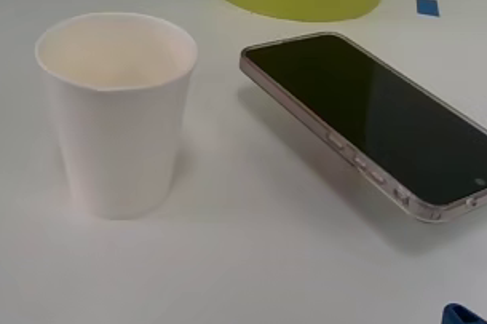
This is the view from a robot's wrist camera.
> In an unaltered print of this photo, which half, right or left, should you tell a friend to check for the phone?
Right
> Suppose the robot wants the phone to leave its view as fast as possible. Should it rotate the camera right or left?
Left
